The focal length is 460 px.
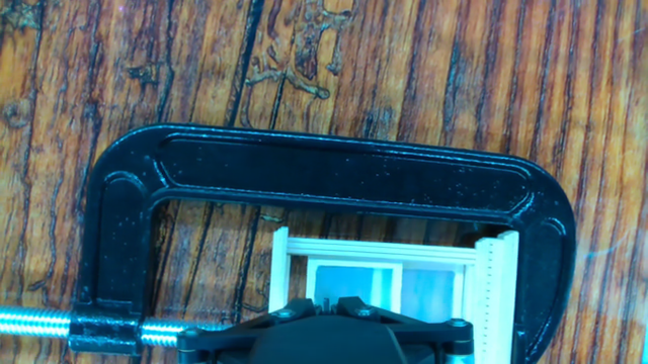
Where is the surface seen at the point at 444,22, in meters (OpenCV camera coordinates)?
(0.076, -0.108, 0.299)

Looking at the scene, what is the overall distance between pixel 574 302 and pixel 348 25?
0.239 m

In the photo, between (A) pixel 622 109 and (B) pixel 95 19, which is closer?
(B) pixel 95 19

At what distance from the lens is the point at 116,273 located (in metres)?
0.265

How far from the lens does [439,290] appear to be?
0.978ft

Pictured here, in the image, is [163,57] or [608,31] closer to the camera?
[163,57]

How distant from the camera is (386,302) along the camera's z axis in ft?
0.954

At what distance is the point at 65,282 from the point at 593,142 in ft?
1.158

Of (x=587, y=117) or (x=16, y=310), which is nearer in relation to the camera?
(x=16, y=310)

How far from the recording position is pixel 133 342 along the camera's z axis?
0.255 metres

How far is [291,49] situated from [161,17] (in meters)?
0.081

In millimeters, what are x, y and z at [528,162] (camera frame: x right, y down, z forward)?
(125, -17, 288)

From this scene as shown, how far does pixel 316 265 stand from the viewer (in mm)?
283

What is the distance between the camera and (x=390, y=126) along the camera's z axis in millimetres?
296

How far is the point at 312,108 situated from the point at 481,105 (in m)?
0.111

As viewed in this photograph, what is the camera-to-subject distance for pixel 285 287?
27.1 cm

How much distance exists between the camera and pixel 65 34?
10.84 inches

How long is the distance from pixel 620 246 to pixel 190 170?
0.289 m

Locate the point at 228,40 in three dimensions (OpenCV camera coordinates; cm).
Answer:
(-6.2, -9.2, 28.5)

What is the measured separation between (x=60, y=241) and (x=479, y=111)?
0.274m

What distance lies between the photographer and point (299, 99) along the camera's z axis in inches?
11.41
